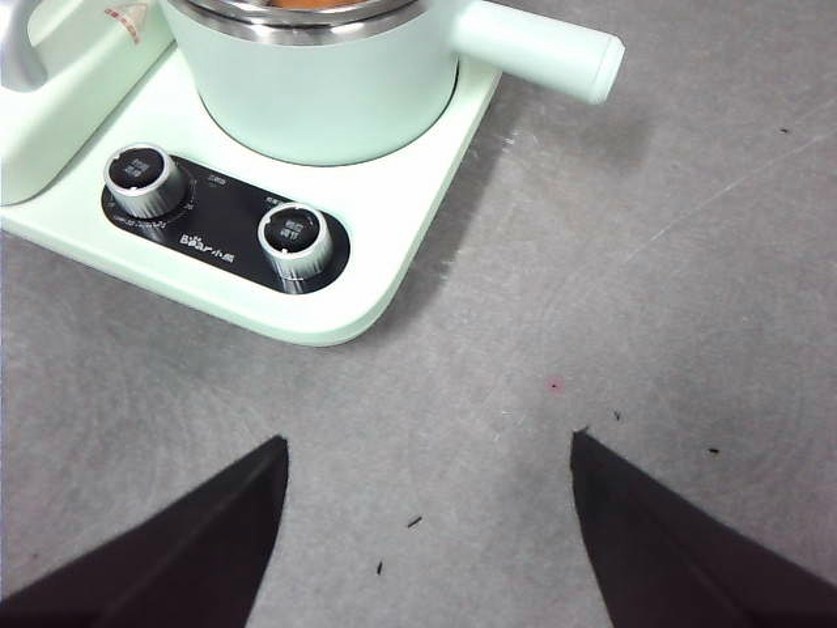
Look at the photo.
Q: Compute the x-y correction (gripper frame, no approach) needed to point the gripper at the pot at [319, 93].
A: Left: 2in, then up: 3in
